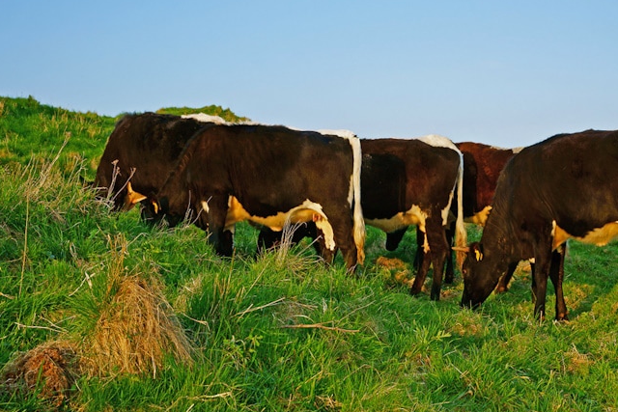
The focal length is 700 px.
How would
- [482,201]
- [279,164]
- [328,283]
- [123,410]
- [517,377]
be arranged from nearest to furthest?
[123,410], [517,377], [328,283], [279,164], [482,201]

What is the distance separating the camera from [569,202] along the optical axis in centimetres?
930

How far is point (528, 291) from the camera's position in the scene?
1172 cm

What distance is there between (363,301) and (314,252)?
2.39 meters

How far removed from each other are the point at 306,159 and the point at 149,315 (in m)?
5.40

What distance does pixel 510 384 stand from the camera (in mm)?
5650

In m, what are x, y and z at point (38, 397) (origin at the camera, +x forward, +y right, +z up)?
(4.20, -1.60, -1.13)

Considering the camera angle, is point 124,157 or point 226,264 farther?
point 124,157

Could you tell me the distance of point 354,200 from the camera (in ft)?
31.4

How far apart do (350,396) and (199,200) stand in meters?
6.26

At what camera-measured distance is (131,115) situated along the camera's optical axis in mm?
13933

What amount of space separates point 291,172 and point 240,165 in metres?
0.82

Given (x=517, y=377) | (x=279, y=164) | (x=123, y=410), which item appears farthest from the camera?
(x=279, y=164)

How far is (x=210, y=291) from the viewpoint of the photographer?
5253mm

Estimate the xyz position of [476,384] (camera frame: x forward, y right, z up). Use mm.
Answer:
(5451, 1307, -1393)

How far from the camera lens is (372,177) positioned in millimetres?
11315

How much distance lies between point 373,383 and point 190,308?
141cm

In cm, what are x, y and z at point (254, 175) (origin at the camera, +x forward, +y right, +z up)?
(999, -77, 44)

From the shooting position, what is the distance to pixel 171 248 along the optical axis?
6869mm

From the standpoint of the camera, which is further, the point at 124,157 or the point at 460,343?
the point at 124,157

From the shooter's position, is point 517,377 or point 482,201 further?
point 482,201

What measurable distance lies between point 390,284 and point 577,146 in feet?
11.6

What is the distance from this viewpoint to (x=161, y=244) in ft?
22.5
